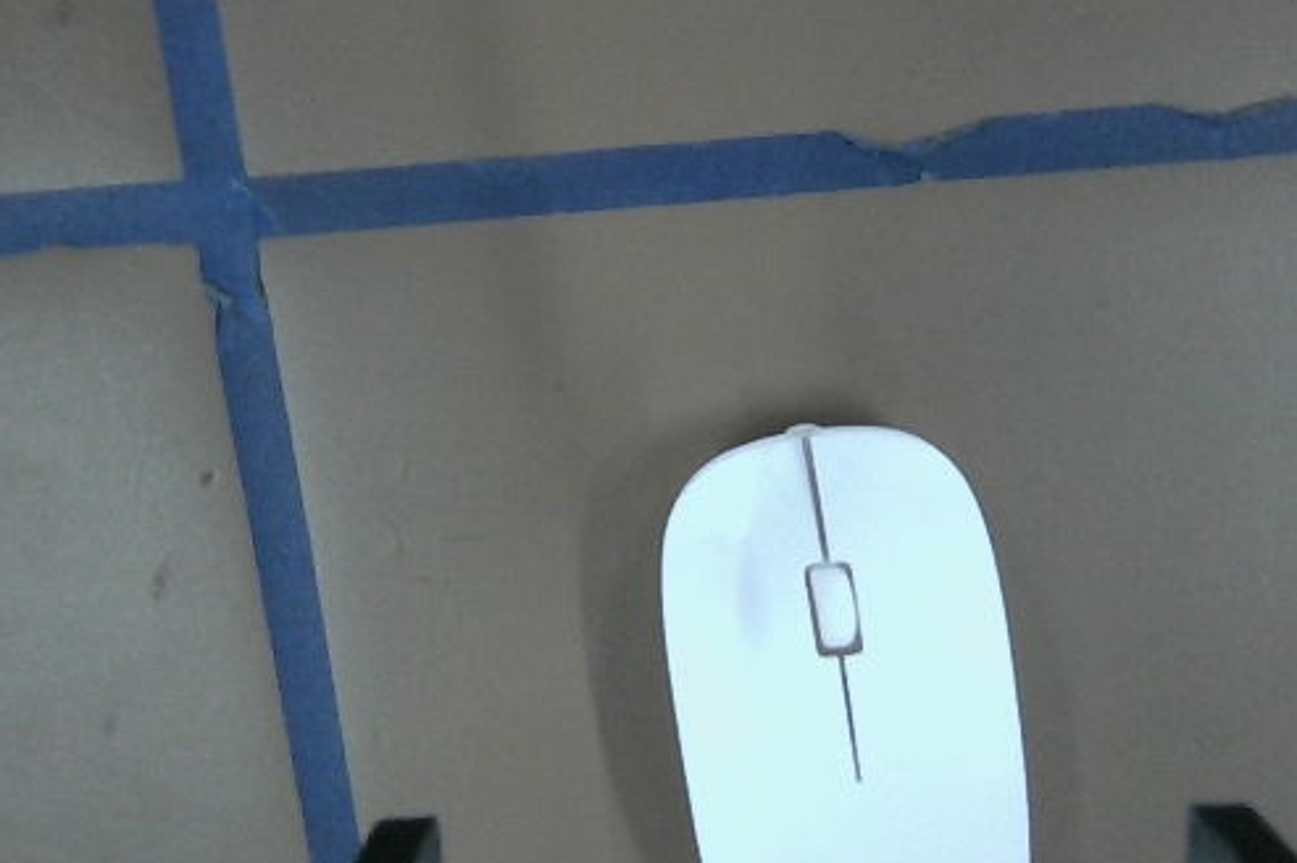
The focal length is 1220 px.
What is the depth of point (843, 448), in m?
0.200
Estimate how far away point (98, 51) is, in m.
0.193
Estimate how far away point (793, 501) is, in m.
0.199
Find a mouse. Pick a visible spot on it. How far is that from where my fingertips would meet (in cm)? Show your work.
Where the fingertips would meet: at (805, 837), depth ~ 16.0 cm
Mouse: at (835, 622), depth ~ 19.9 cm
Forward = object depth - fingertip depth = 19.9 - 16.0 = 3.9 cm
Right of the fingertips ~ 0.8 cm
Down from the fingertips ~ -2.1 cm
Distance = sqrt(forward**2 + right**2 + down**2) = sqrt(3.9**2 + 0.8**2 + (-2.1)**2) = 4.5 cm
